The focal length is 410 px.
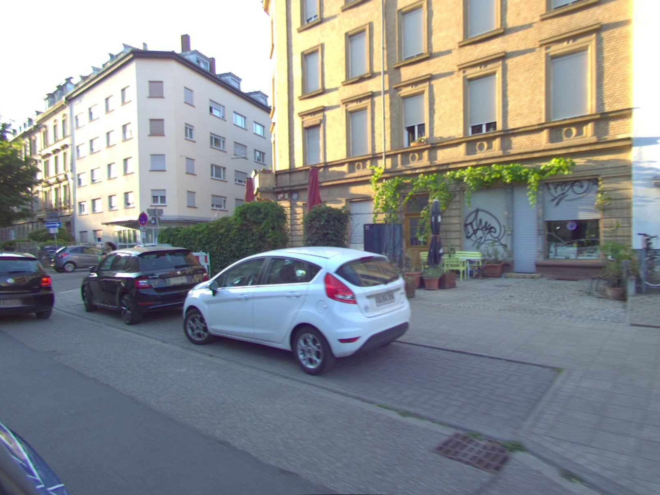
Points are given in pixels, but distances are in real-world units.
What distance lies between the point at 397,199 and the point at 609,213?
768cm

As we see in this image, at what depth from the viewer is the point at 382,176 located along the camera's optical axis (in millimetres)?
17642

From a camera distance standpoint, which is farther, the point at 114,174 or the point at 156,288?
the point at 114,174

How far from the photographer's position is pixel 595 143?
1231cm

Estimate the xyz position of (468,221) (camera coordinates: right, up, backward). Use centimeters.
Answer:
(533, 97, -1557)

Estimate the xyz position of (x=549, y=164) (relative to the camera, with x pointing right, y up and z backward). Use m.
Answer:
(7.17, 2.63, -13.13)

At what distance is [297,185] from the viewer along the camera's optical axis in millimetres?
21135

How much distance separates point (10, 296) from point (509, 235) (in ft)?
46.0

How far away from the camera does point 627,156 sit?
11.9 metres

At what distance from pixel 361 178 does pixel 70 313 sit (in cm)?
1218

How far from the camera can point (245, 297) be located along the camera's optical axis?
5.66m

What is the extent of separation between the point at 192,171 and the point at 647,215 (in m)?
32.8

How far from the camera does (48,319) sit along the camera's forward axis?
8.73 meters

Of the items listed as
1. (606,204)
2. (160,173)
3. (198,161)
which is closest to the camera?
(606,204)

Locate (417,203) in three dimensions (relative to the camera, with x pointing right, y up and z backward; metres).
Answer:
(3.96, 1.90, -18.41)

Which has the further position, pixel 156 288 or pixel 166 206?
pixel 166 206

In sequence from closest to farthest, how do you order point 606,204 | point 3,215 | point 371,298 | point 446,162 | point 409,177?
1. point 371,298
2. point 606,204
3. point 446,162
4. point 409,177
5. point 3,215

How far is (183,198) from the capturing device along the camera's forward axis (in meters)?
34.9

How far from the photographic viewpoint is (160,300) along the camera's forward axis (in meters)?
8.13

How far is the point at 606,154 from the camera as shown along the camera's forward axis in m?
12.3

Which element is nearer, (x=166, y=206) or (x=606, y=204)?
(x=606, y=204)

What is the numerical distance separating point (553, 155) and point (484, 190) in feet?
8.53

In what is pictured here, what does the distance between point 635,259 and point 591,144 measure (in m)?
4.62
